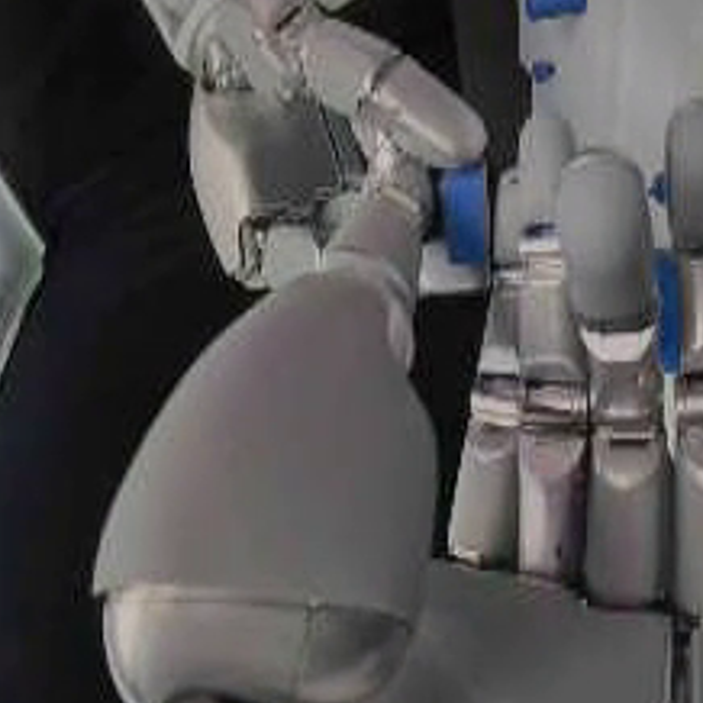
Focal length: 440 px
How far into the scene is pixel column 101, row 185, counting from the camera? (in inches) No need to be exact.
approx. 61 in
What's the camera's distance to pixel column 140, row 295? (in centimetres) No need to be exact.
approx. 120 cm
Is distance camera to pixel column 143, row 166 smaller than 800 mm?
no
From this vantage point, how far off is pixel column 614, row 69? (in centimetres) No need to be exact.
approx. 20 cm
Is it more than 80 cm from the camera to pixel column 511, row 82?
no
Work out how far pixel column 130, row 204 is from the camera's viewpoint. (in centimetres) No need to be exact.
approx. 152 cm
